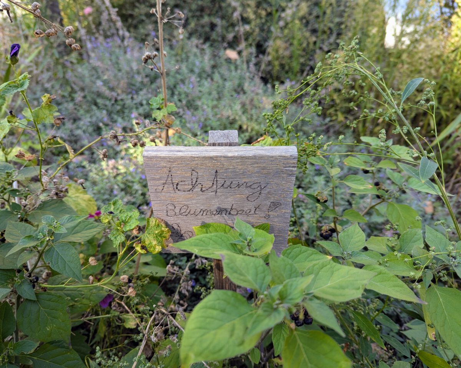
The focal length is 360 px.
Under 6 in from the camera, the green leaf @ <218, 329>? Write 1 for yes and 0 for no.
0
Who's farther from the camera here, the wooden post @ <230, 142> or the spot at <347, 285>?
The wooden post @ <230, 142>
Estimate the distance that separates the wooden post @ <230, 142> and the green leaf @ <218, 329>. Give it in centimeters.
33.4 cm
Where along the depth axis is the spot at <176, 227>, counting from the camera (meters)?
0.628 m
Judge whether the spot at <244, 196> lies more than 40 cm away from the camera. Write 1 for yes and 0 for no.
1
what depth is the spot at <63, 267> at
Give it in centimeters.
53.9 cm
